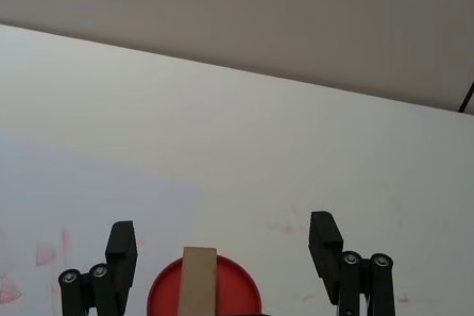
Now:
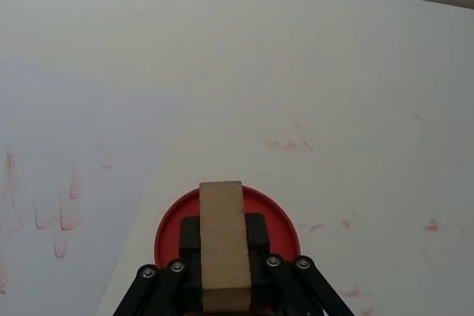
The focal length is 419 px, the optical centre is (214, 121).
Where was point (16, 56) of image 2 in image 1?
[69, 148]
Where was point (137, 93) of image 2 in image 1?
[164, 180]
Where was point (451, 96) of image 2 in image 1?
[425, 187]
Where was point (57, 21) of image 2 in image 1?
[102, 119]
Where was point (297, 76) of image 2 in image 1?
[295, 168]
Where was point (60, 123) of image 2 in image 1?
[103, 205]
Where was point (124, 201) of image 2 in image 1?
[153, 270]
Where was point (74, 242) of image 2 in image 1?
hidden
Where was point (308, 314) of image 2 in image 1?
on the gripper
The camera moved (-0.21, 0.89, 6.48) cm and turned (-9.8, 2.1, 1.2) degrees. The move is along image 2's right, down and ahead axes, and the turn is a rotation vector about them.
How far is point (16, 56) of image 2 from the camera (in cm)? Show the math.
Match in image 1: (69, 148)
Lens distortion: small
Corrected for the turn = (69, 148) rotated by (9.8, -2.1, -1.2) degrees = (51, 79)
Shift in x = 51 − 16 = 35 px
Pixels from centre = 51 − 214 = -163 px
Depth = (focal length × move right − pixels from centre × move ahead) ÷ shift = (419 × (-0.21) − (-163) × 6.48) ÷ 35 = (-87.99 − (-1056.24)) ÷ 35 = 968.25 ÷ 35 = 27.7 cm
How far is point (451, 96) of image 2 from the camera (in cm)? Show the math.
Match in image 1: (425, 187)
Lens distortion: small
Corrected for the turn = (425, 187) rotated by (9.8, -2.1, -1.2) degrees = (404, 110)
Shift in x = 404 − 451 = -47 px
Pixels from centre = 404 − 214 = 190 px
Depth = (focal length × move right − pixels from centre × move ahead) ÷ shift = (419 × (-0.21) − 190 × 6.48) ÷ (-47) = (-87.99 − 1231.2) ÷ (-47) = -1319.19 ÷ (-47) = 28.1 cm
